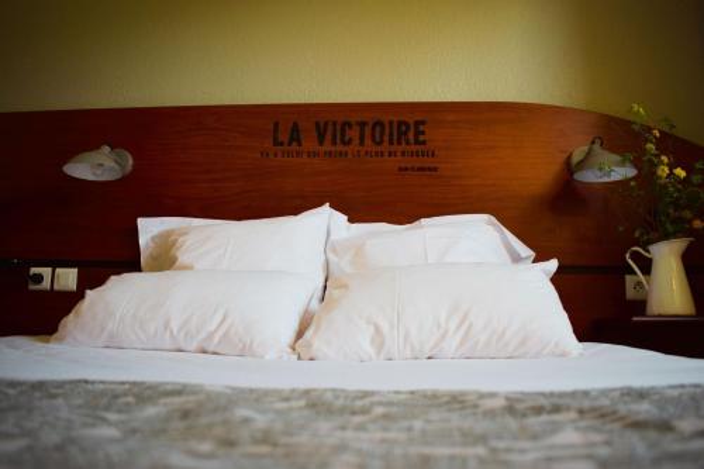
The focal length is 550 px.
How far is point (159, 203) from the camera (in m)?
1.997
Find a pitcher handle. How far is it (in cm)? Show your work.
Pixel: (635, 266)
Edge pixels: (632, 247), (646, 289)
Apparent span = √((646 − 632)² + (289 − 247)²) = 44 px
True span ≈ 14.5 cm
Distance from the camera = focal length × true span ÷ apparent span = 550 × 14.5 ÷ 44 = 181.2 cm
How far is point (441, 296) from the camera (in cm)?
134.2
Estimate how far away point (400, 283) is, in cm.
138.0
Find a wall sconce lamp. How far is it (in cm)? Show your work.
Pixel: (599, 164)
Edge pixels: (569, 158), (637, 171)
Apparent span = √((637 − 569)² + (171 − 158)²) = 69 px
True span ≈ 22.5 cm
Distance from the camera = focal length × true span ÷ apparent span = 550 × 22.5 ÷ 69 = 179.3 cm
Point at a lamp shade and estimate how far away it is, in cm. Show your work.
Pixel: (100, 164)
Edge pixels: (64, 168), (131, 161)
Apparent span = √((131 − 64)² + (168 − 161)²) = 67 px
True span ≈ 23.7 cm
Distance from the camera = focal length × true span ÷ apparent span = 550 × 23.7 ÷ 67 = 194.6 cm
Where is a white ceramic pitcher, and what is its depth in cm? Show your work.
Pixel: (666, 279)
Edge pixels: (659, 242), (673, 314)
Apparent span = √((673 − 659)² + (314 − 242)²) = 73 px
True span ≈ 22.5 cm
Distance from the camera = focal length × true span ÷ apparent span = 550 × 22.5 ÷ 73 = 169.5 cm
